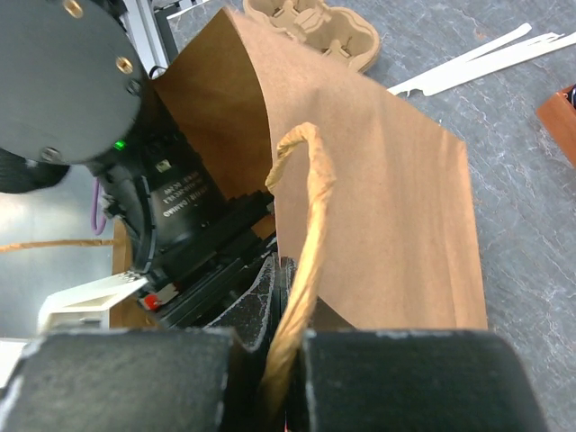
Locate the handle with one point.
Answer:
[315, 236]

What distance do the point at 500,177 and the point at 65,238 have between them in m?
0.620

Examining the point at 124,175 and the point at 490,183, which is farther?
the point at 490,183

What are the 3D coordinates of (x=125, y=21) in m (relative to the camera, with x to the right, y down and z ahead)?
(-0.281, -0.342, 0.608)

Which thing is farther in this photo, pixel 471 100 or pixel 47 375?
pixel 471 100

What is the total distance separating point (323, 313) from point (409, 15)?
0.597 meters

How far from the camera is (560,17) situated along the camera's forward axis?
0.513 meters

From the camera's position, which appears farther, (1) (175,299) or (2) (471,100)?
(2) (471,100)

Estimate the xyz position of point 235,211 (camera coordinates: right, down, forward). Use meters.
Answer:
(-0.030, -0.003, 0.206)

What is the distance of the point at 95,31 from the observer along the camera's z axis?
0.378ft

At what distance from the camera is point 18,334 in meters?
0.485

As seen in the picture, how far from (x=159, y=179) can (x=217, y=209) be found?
0.121ft

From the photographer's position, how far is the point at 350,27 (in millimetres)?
489

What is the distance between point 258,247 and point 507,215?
395 millimetres

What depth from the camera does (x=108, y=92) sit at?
0.120 meters

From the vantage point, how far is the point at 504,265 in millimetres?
437

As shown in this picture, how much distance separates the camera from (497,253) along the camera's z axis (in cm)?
44.1

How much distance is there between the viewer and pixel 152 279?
17.6cm
